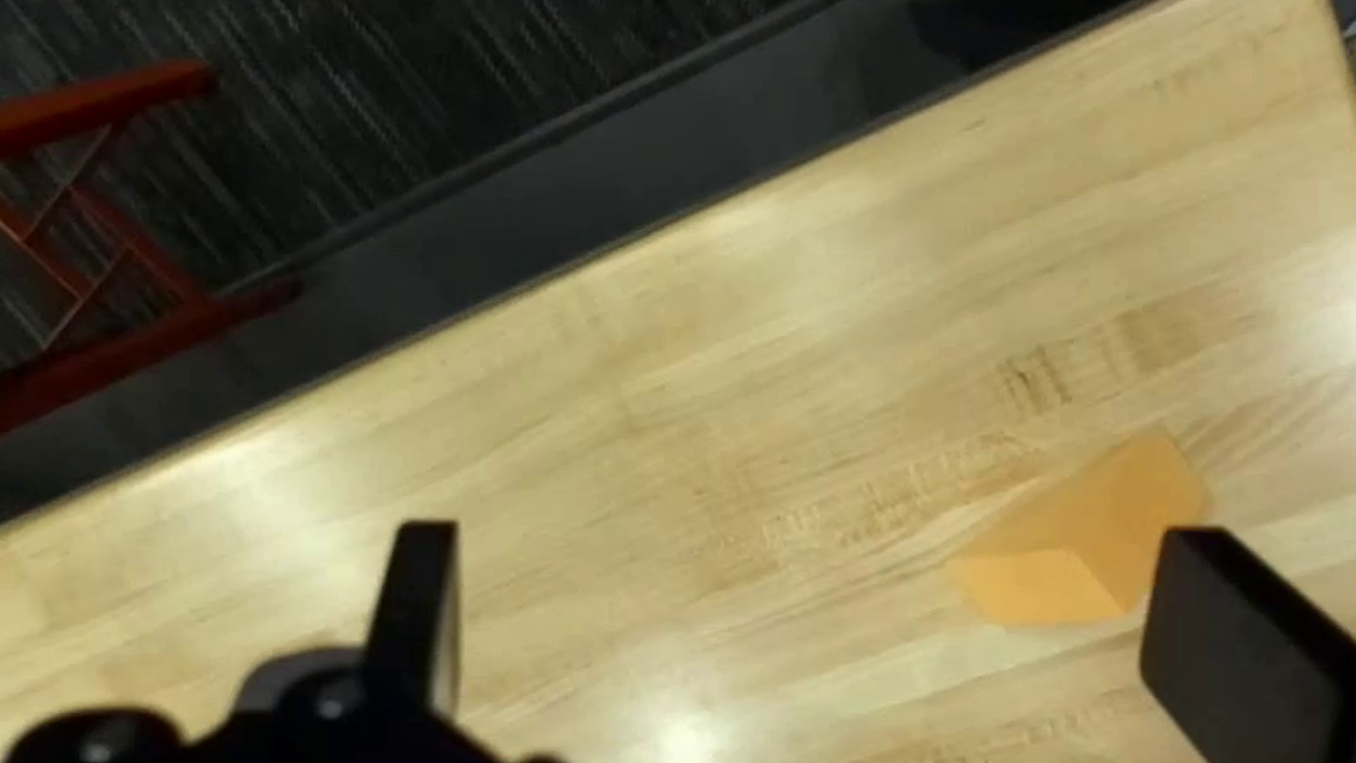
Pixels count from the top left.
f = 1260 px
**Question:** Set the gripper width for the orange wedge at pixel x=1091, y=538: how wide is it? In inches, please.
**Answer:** 2.3 in

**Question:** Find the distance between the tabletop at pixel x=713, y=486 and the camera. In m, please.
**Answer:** 0.548 m

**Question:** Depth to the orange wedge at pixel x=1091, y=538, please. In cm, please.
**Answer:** 48.1 cm

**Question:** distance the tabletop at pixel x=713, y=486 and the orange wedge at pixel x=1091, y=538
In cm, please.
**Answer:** 15.3 cm

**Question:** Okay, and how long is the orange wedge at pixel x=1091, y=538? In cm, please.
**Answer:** 10.1 cm

